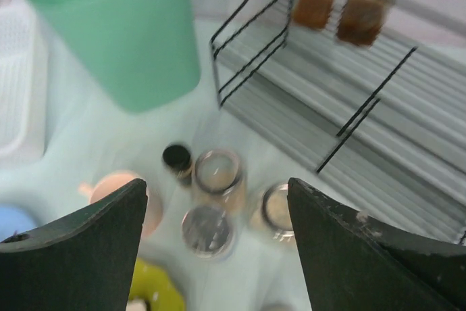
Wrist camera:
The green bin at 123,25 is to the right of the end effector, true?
No
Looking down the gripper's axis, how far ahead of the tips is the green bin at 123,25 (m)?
0.272 meters or so.
